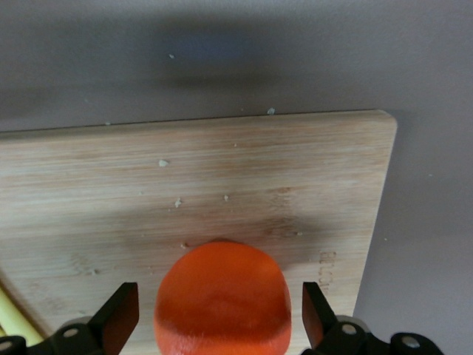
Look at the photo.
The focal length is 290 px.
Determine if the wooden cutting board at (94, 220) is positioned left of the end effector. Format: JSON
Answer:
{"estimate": true}
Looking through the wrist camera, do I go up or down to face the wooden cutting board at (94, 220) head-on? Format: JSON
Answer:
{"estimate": "up"}
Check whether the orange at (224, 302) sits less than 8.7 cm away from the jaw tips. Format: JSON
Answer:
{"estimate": true}
